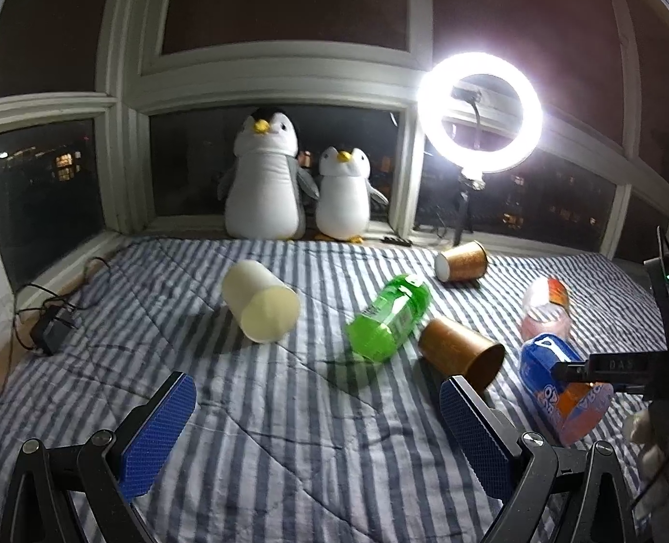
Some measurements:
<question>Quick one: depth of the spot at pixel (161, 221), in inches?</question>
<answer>about 28.4 in</answer>
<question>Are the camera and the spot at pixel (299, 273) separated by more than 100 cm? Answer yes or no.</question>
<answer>no</answer>
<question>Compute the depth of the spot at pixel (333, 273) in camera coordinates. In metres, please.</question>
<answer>about 0.515 m</answer>
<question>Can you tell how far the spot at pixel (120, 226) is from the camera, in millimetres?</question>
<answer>about 644 mm</answer>
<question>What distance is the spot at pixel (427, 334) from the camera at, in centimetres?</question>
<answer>about 32.1 cm</answer>
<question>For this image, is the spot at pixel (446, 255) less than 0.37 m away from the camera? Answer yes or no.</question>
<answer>no</answer>
